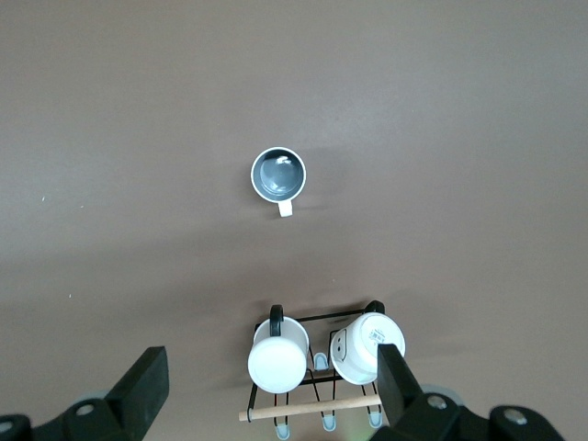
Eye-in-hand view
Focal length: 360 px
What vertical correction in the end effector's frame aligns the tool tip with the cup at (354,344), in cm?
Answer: It's 15.5 centimeters down in the gripper's frame.
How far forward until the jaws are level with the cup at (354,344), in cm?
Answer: 32.9 centimeters more.
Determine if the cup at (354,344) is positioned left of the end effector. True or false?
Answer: false
